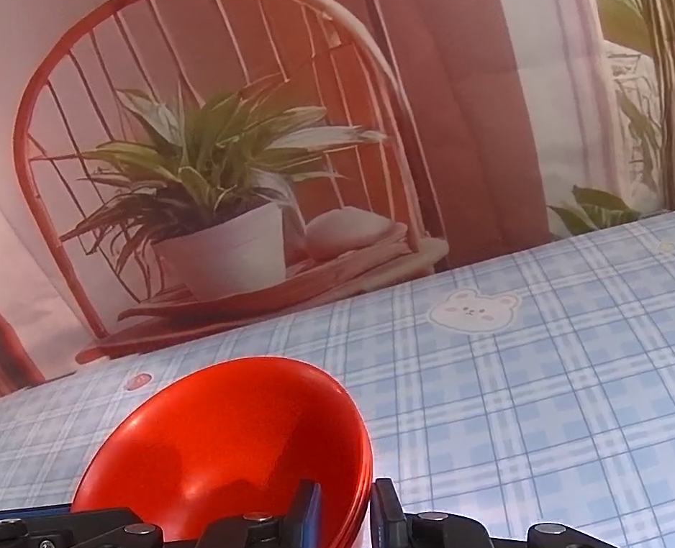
Point (64, 461) appears at a camera distance of 15.5 inches.
Judging by eye, point (176, 102) is 19.3 inches from the camera.
Point (334, 27) has a depth from the camera of 18.0 inches.
The photo places point (425, 454) at a depth of 11.1 inches.
The actual distance between point (599, 213) and point (176, 102) is close to 17.8 inches.
Seen from the camera, of point (322, 8) and point (599, 213) the further one is point (599, 213).
The distance from the camera to point (401, 75) is 19.0 inches.
